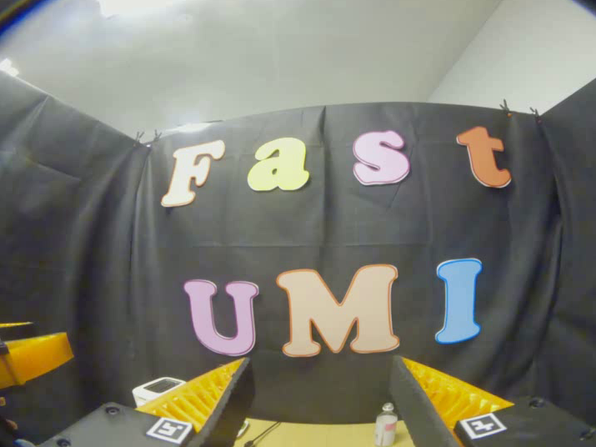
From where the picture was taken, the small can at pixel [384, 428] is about 0.472 m away.
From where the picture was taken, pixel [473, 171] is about 0.773 m away.
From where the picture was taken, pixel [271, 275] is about 0.822 m away.
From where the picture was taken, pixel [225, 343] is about 0.784 m away.
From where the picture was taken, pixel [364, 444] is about 0.508 m away.
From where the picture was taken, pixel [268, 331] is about 0.773 m away.
